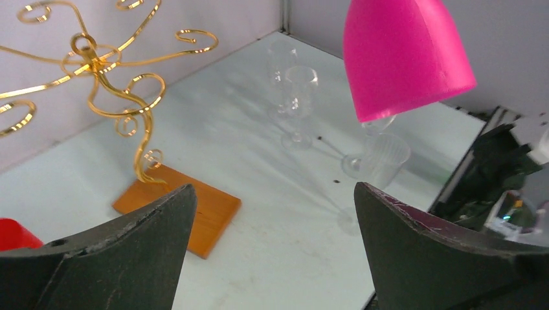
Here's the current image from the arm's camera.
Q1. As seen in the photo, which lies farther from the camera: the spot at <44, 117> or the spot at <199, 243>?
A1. spot at <44, 117>

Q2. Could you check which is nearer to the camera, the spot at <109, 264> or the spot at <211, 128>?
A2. spot at <109, 264>

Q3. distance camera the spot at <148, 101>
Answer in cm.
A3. 74.9

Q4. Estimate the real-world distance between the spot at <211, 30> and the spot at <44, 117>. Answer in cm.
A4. 48.0

